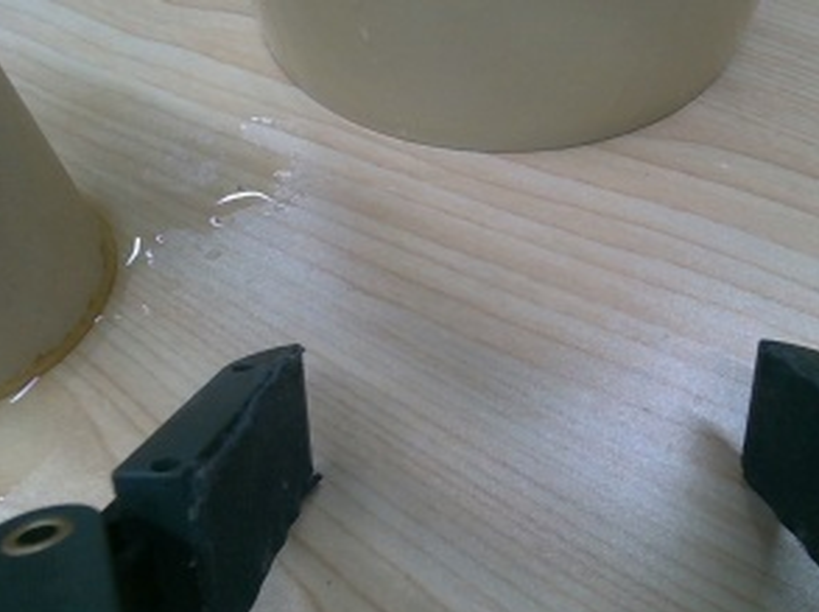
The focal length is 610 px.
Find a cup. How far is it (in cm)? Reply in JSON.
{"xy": [493, 76], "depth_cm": 12.3}
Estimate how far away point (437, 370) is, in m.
0.113
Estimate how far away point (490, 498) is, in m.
0.101
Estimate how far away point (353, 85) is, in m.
0.136
